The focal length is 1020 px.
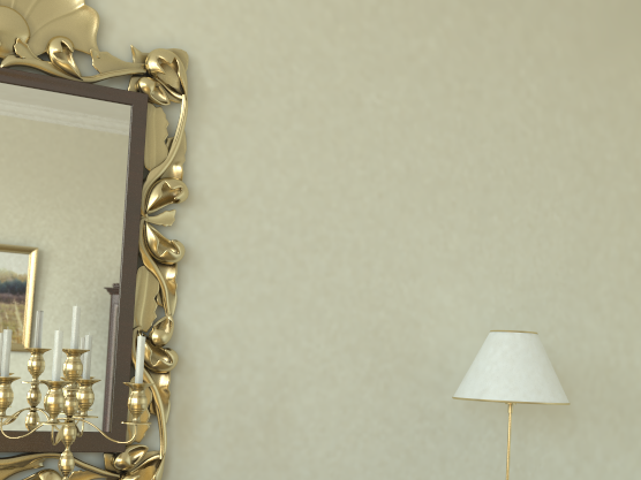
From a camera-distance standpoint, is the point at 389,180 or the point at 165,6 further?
the point at 389,180

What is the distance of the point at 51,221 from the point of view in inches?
115

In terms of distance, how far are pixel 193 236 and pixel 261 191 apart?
27 centimetres

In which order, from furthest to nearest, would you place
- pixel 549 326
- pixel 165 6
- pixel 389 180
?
1. pixel 549 326
2. pixel 389 180
3. pixel 165 6

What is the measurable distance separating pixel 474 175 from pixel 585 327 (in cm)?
74

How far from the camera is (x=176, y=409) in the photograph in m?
3.08

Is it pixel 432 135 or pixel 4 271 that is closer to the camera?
pixel 4 271

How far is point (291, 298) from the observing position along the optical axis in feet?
10.8

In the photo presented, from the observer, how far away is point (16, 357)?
2.85 m

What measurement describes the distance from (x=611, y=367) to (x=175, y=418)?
174cm

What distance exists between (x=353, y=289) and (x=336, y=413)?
414 mm

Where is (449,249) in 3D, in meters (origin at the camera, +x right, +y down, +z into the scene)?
(0.45, 0.03, 3.57)

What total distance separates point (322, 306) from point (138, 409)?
0.86m

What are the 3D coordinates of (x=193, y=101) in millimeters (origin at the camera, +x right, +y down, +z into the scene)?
(-386, -419, 3198)

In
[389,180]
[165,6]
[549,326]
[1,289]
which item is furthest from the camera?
[549,326]

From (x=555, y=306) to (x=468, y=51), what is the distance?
99 centimetres

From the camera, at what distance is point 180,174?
3126 mm

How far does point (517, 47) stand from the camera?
3.78m

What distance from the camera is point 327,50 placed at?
135 inches

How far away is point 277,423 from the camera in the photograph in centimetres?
322

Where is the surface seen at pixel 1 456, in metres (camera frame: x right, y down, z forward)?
(-0.88, 0.60, 2.85)

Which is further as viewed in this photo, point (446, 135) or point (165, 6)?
point (446, 135)

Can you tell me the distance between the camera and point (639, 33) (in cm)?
406
